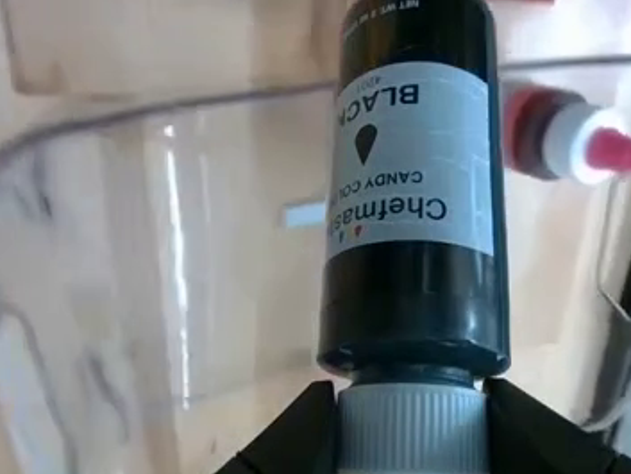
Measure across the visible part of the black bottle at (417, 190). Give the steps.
Actual span ≈ 3.1 cm
Edge pixels: (331, 190), (501, 190)
Span in the image = 501 − 331 = 170 px
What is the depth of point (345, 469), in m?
0.09
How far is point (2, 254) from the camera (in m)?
0.23
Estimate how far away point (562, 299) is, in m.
0.39
